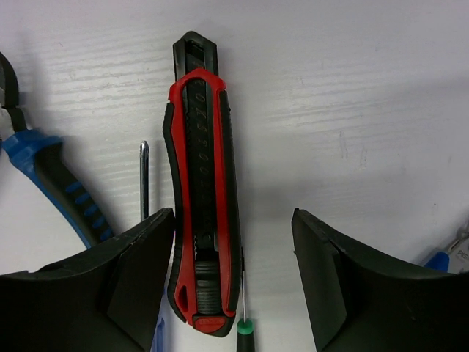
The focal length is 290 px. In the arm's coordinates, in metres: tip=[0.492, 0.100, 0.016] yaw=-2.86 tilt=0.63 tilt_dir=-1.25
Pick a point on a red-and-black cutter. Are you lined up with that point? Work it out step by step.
Red-and-black cutter: pixel (204, 284)
Going straight down, the gripper lands at: (232, 215)
Offset right in the picture ≈ -0.014 m
Offset up in the picture ≈ -0.035 m
Picture right, in the arm's axes = (cos(yaw), sin(yaw)) = (cos(-2.86), sin(-2.86)) = (-0.961, -0.278)
Picture up, in the arm's axes = (-sin(yaw), cos(yaw)) = (0.278, -0.961)
Move = offset right · picture right + offset up · picture up = -0.014 · (-0.961, -0.278) + (-0.035) · (0.278, -0.961) = (0.004, 0.038) m
New position = tip + move = (0.492, 0.100) + (0.004, 0.038) = (0.496, 0.138) m
Length of the move = √(0.004² + 0.038²) = 0.038 m
Lined up (within 0.02 m)? 0.038 ≥ 0.02, so no
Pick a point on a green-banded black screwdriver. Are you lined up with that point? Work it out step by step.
Green-banded black screwdriver: pixel (243, 330)
Going straight down, the gripper lands at: (232, 215)
Offset right in the picture ≈ 0.006 m
Offset up in the picture ≈ -0.074 m
Picture right, in the arm's axes = (cos(yaw), sin(yaw)) = (cos(-2.86), sin(-2.86)) = (-0.961, -0.278)
Picture up, in the arm's axes = (-sin(yaw), cos(yaw)) = (0.278, -0.961)
Move = offset right · picture right + offset up · picture up = 0.006 · (-0.961, -0.278) + (-0.074) · (0.278, -0.961) = (-0.026, 0.069) m
New position = tip + move = (0.492, 0.100) + (-0.026, 0.069) = (0.466, 0.169) m
Length of the move = √((-0.026)² + 0.069²) = 0.074 m
Lined up (within 0.02 m)? 0.074 ≥ 0.02, so no
